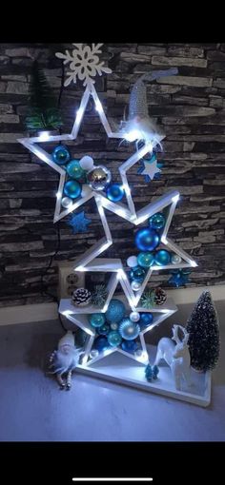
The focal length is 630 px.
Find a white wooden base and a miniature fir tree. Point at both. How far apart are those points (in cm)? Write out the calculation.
White wooden base: pixel (138, 380), depth ≈ 180.3 cm
Miniature fir tree: pixel (203, 334), depth ≈ 177.8 cm
Gap across the image ≈ 23.0 cm
Depth gap = 180.3 − 177.8 = 2.5 cm
Total distance = √(gap across the image² + depth gap²) = √(23.0² + 2.5²) = 23.1 cm
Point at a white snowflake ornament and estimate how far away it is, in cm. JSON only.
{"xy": [83, 64], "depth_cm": 163.5}
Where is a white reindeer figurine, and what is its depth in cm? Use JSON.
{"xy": [175, 356], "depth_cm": 176.0}
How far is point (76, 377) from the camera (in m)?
1.85
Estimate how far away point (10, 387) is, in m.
1.79
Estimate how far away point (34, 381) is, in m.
1.81
